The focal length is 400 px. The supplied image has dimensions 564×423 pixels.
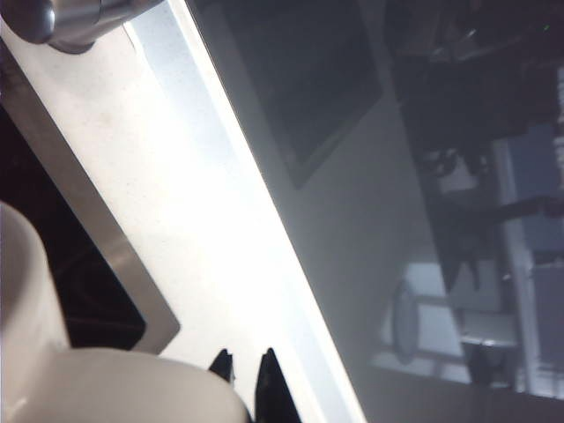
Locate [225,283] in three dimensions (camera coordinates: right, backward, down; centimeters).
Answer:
(-6.3, -40.6, 7.4)

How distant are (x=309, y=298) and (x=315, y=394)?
0.534 feet

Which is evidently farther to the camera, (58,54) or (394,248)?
(394,248)

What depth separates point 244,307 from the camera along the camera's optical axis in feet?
1.406

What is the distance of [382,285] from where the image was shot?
1.338ft

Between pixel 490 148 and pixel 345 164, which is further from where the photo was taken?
pixel 345 164

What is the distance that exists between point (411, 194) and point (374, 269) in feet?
0.315

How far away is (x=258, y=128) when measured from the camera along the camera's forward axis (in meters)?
0.366

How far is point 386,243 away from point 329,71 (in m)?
0.165

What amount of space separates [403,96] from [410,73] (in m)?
0.017

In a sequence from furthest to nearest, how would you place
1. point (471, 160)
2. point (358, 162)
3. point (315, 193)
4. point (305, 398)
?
point (305, 398) > point (315, 193) > point (358, 162) > point (471, 160)

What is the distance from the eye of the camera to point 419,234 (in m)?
0.357

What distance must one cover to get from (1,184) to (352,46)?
24.8cm

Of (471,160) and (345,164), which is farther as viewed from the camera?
(345,164)

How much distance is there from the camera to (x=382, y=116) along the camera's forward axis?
312 millimetres

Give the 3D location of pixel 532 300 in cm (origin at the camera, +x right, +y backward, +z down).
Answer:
(21.1, -34.6, 7.7)

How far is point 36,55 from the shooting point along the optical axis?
27.2 centimetres

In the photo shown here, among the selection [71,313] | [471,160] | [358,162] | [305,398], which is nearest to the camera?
[71,313]

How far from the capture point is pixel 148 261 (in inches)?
13.02

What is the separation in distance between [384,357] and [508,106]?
1.019 ft

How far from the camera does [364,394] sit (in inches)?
20.47

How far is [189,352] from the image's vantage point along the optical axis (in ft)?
1.178

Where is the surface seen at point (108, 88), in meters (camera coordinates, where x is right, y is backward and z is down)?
(-0.139, -0.315, -0.095)
